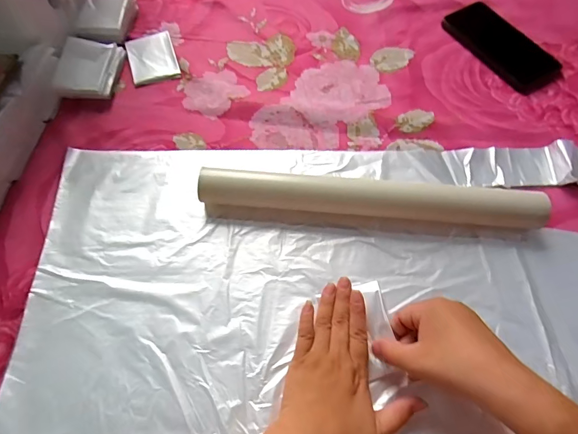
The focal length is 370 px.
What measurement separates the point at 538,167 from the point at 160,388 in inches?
18.47

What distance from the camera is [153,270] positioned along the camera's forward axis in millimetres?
384

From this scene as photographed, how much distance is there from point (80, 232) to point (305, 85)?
0.328 meters

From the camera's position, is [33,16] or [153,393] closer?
[153,393]

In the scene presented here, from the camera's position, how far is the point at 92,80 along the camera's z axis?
46.7 centimetres

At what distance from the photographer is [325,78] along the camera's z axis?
50.5cm

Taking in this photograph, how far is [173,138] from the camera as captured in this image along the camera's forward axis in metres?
0.460

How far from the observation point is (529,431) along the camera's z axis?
24.9 centimetres

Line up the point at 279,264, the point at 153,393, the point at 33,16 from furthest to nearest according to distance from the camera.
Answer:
the point at 33,16
the point at 279,264
the point at 153,393

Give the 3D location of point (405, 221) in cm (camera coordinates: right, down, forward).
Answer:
(12.9, 0.5, 41.4)

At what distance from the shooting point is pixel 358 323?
1.138 ft

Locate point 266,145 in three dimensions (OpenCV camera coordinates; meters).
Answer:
(-0.028, -0.088, 0.459)

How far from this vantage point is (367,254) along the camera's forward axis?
39.6 centimetres

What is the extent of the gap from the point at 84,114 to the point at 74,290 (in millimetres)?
232

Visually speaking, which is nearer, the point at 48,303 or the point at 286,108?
the point at 48,303

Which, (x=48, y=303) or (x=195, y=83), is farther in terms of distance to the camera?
(x=195, y=83)

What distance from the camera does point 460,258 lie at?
39.4 cm

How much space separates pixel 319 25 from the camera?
0.551 meters

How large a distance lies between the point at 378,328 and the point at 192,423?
0.186m

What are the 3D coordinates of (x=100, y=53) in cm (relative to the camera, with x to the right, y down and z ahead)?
(-24.7, -21.4, 48.2)

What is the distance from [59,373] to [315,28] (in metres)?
0.534

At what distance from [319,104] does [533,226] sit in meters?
0.277

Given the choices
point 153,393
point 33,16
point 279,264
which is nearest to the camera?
point 153,393
